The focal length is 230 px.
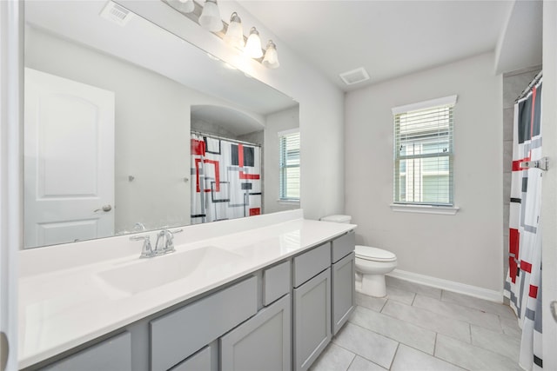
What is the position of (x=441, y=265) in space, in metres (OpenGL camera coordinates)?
(1.77, -0.87, -2.46)

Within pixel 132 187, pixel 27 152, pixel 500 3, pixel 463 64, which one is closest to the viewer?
pixel 27 152

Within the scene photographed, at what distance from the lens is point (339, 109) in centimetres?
296

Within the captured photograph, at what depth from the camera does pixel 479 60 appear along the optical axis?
2.25 m

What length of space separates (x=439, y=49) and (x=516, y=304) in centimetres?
233

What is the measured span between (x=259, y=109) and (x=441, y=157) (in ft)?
6.70

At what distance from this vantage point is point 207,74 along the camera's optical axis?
146 centimetres

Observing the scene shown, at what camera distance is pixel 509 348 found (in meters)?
1.56

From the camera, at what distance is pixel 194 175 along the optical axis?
139 cm

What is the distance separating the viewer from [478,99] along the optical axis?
226 centimetres

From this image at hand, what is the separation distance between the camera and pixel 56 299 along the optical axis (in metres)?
0.69

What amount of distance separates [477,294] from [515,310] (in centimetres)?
37

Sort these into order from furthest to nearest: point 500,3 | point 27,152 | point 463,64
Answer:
point 463,64 → point 500,3 → point 27,152

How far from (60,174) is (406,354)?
86.4 inches

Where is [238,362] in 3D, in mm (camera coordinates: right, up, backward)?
(-158, -710, -907)

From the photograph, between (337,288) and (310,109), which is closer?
(337,288)

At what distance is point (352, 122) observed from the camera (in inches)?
118

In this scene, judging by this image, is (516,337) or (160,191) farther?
(516,337)

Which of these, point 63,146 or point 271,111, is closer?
point 63,146

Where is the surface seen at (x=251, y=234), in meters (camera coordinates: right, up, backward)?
(-0.19, -0.35, -1.61)

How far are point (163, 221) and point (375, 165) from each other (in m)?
2.46

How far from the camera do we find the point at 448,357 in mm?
1493

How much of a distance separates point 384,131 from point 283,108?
57.1 inches
